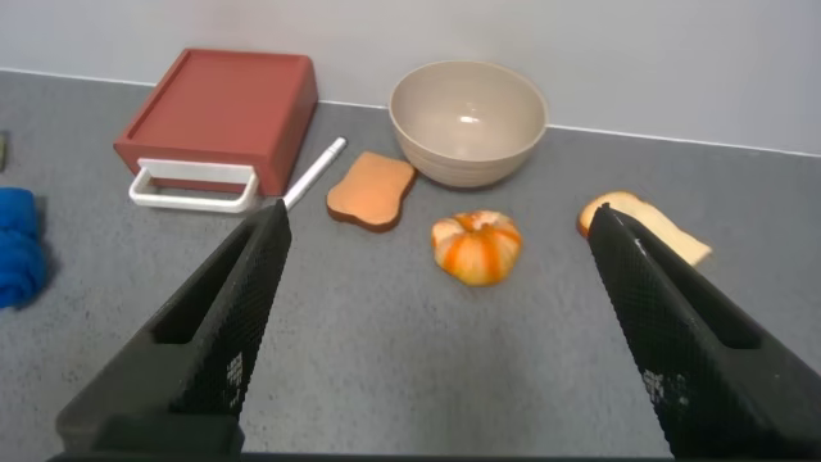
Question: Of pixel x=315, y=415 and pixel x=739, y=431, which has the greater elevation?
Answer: pixel x=739, y=431

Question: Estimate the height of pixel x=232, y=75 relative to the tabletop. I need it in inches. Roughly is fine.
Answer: about 3 inches

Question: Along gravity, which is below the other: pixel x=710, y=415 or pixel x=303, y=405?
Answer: pixel x=303, y=405

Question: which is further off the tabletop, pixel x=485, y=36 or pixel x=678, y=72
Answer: pixel x=485, y=36

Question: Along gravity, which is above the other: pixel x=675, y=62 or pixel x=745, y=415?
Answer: pixel x=745, y=415

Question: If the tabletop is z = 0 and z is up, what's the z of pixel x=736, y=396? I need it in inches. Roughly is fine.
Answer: about 14 inches

